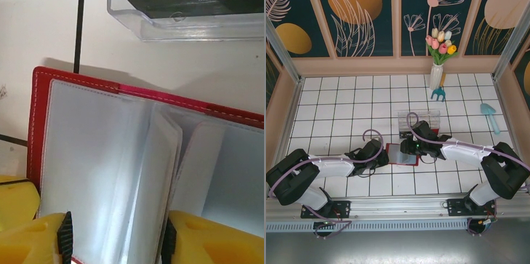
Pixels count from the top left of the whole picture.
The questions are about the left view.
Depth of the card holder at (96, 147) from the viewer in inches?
The card holder at (96, 147) has a depth from the camera of 5.8 inches.
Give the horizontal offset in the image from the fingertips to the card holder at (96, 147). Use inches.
The side-to-side move that centers the gripper on the card holder at (96, 147) is 0.4 inches left.
